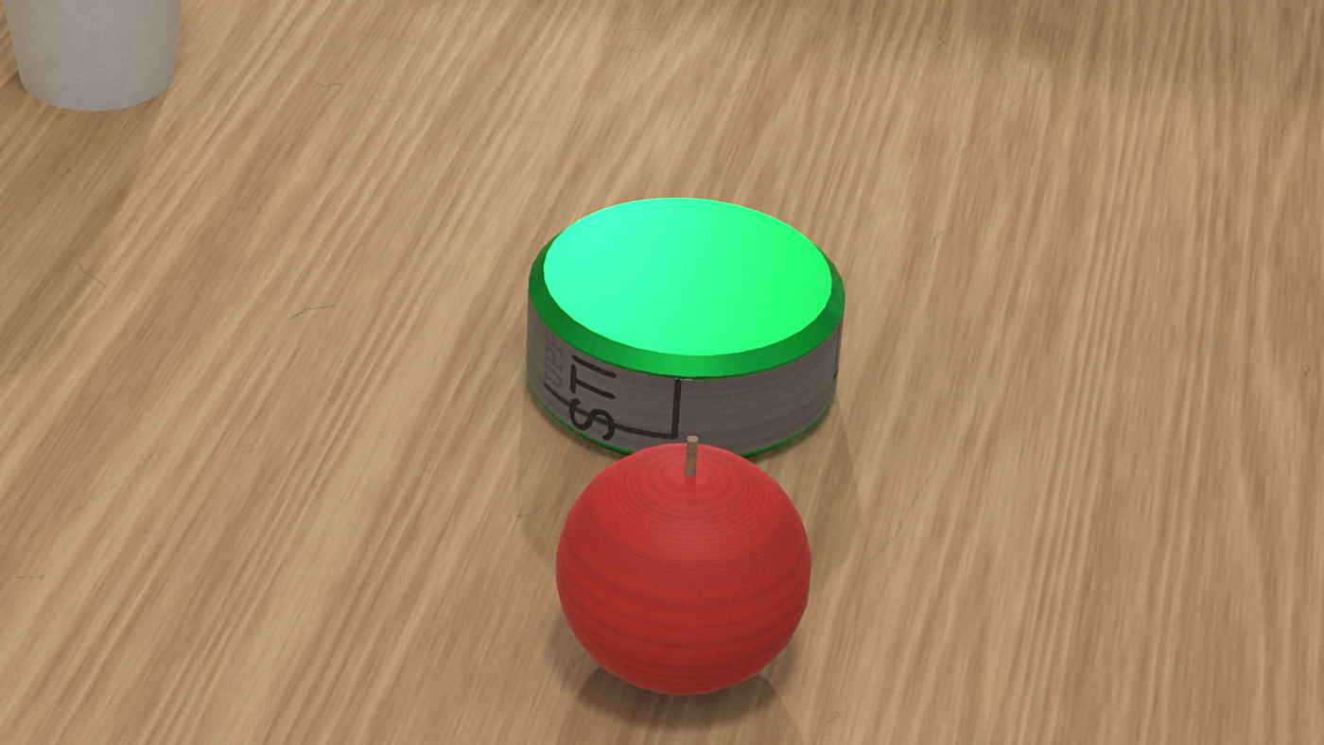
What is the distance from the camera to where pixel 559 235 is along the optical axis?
2.629 ft

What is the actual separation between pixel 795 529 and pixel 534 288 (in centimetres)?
13.2

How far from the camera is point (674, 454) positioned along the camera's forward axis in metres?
0.689

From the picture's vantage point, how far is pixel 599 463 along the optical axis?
2.544 feet

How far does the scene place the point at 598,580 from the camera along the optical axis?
673 mm

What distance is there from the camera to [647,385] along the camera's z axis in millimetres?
759

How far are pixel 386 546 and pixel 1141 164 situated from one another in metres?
0.301

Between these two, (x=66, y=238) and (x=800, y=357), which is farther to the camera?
(x=66, y=238)

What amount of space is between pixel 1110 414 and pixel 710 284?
117 millimetres

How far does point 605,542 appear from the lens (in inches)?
26.52

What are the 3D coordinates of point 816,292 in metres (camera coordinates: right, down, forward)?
(0.041, -0.021, 0.784)

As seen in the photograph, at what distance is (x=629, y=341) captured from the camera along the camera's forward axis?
76.1 centimetres

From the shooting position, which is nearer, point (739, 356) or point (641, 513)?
point (641, 513)

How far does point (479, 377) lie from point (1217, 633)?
0.211 metres

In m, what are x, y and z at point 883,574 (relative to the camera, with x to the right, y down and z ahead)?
(0.056, 0.051, 0.743)

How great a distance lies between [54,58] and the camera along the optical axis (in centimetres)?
90.1

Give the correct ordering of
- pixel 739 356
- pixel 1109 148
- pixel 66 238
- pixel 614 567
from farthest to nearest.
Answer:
pixel 1109 148 → pixel 66 238 → pixel 739 356 → pixel 614 567
